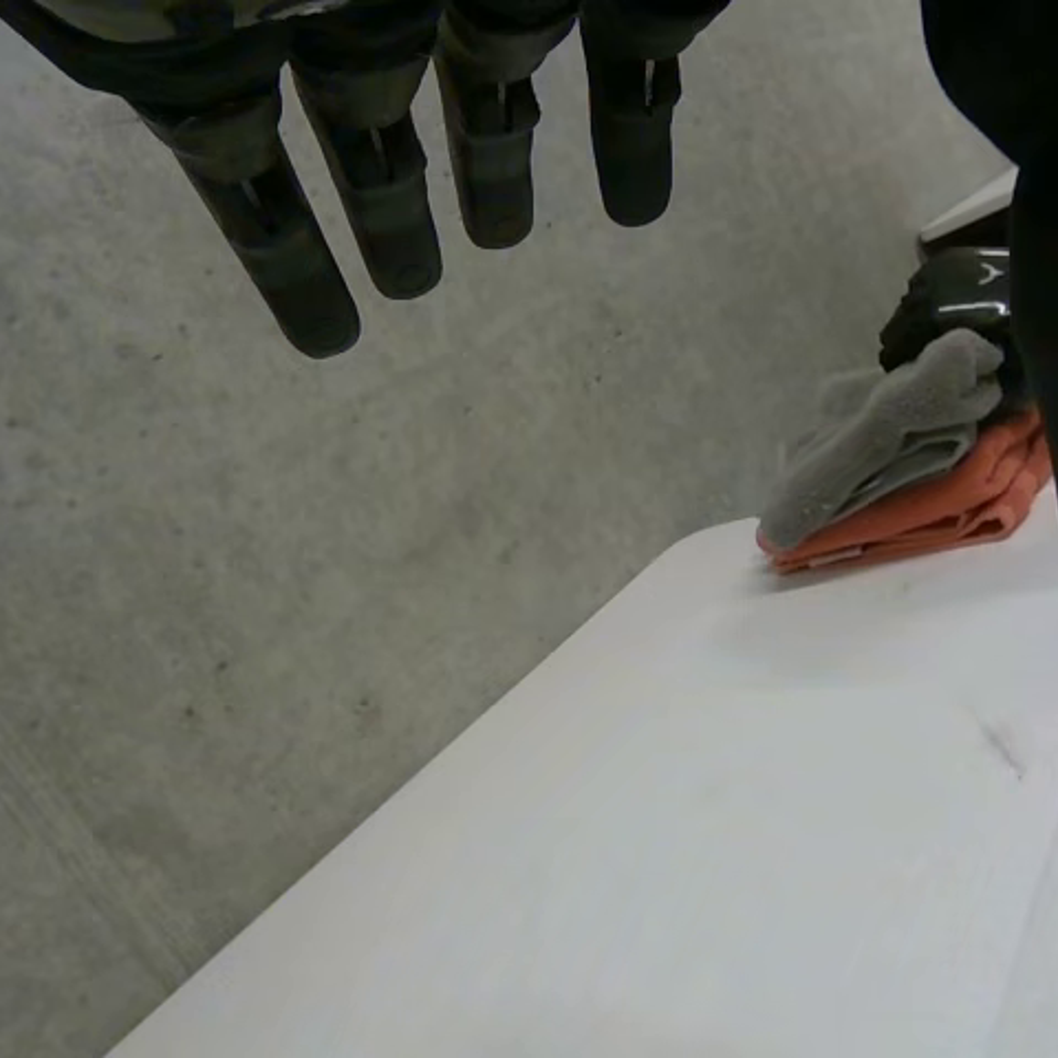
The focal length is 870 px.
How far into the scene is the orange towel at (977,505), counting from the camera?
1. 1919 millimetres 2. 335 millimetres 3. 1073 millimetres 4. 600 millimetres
4
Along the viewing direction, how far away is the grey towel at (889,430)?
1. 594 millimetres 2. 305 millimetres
1
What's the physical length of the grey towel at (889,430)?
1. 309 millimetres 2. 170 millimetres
2
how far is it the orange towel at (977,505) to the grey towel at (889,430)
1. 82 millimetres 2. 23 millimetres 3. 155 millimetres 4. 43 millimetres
1
